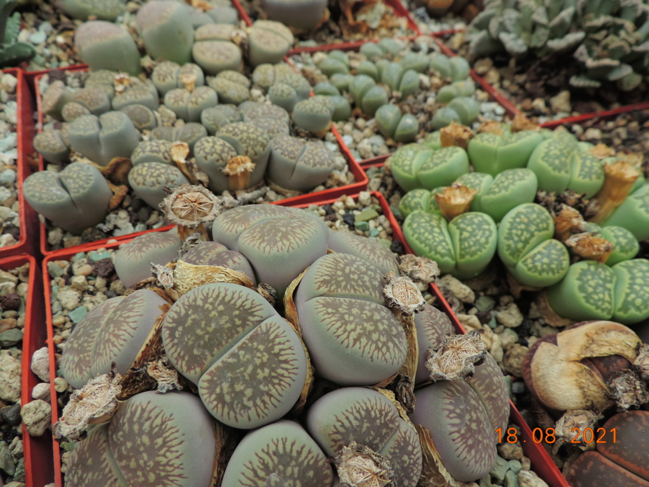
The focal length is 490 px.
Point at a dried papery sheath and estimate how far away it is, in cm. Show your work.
Location: (89, 406)
Edges: (56, 437), (120, 375)
Size in pixels = √((120 − 56)² + (437 − 375)²) = 89 px
True size ≈ 1.5 cm
Depth = focal length × true size / size in pixels = 490 × 1.5 / 89 = 8.3 cm
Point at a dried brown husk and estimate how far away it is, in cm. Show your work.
Location: (456, 356)
Edges: (430, 372), (483, 341)
Size in pixels = √((483 − 430)² + (372 − 341)²) = 61 px
True size ≈ 1.2 cm
Depth = focal length × true size / size in pixels = 490 × 1.2 / 61 = 9.6 cm
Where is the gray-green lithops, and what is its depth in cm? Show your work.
Location: (236, 353)
Edges: (183, 295), (288, 410)
Size in pixels = √((288 − 183)² + (410 − 295)²) = 156 px
True size ≈ 2.6 cm
Depth = focal length × true size / size in pixels = 490 × 2.6 / 156 = 8.2 cm
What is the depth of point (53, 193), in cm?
13.3
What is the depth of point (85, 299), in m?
0.130
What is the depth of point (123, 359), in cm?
8.7
